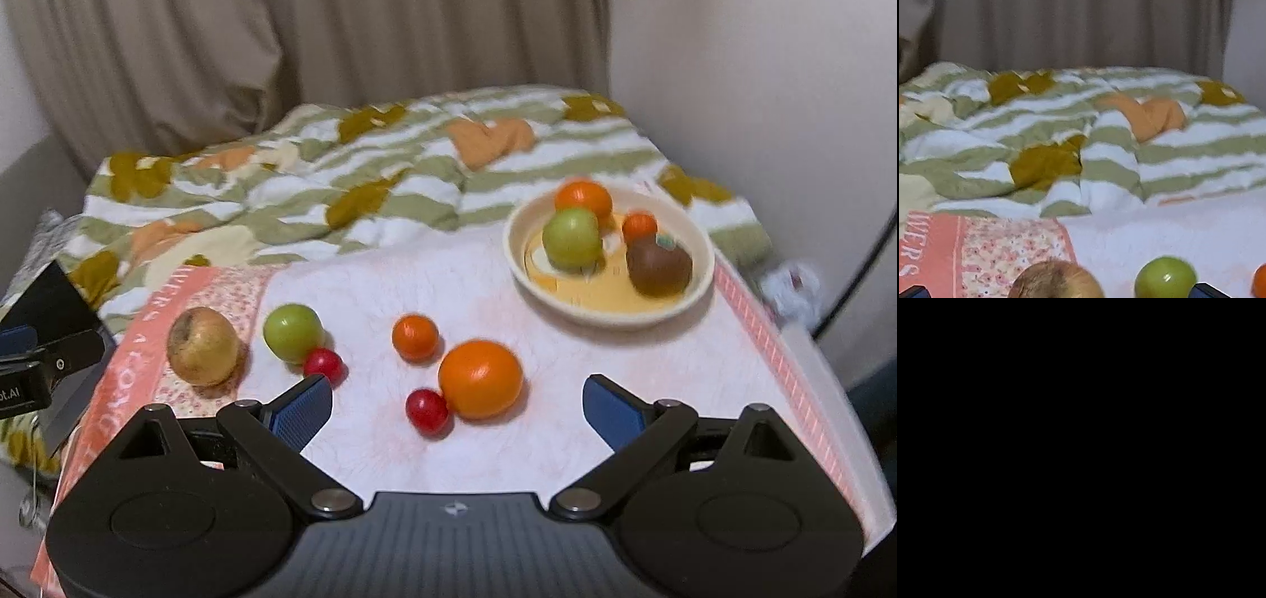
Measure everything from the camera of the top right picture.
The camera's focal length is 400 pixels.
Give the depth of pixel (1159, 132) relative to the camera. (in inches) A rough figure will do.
Around 40 in
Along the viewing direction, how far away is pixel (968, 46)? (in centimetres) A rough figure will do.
Around 138 cm
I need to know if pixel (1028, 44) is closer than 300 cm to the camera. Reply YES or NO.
YES
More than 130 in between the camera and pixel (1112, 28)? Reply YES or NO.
NO
